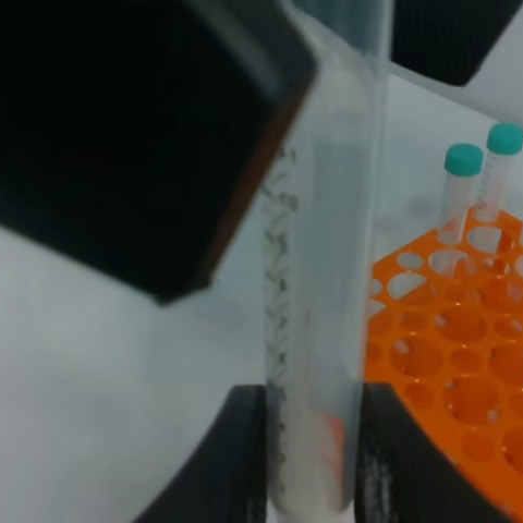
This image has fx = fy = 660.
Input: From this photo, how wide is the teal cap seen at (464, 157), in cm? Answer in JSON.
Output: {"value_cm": 2.1}
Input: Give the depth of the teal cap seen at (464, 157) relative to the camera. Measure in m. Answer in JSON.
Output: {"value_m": 0.386}
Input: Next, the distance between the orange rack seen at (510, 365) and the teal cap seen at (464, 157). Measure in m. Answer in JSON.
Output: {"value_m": 0.121}
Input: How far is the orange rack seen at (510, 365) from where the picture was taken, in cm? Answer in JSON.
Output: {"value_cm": 36.5}
